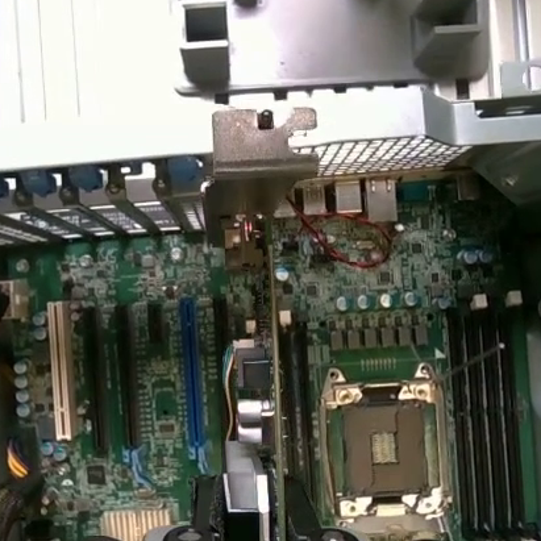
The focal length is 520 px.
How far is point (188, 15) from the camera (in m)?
0.308
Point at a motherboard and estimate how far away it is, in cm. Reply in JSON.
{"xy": [398, 345], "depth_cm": 32.0}
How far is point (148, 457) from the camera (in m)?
0.329
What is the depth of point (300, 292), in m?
0.325
